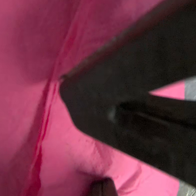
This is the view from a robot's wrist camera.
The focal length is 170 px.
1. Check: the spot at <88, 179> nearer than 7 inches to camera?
Yes
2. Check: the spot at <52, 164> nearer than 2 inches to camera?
No
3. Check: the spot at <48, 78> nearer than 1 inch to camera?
No
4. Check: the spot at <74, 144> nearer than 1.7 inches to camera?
No
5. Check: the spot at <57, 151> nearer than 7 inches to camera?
Yes
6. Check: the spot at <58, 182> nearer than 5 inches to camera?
Yes
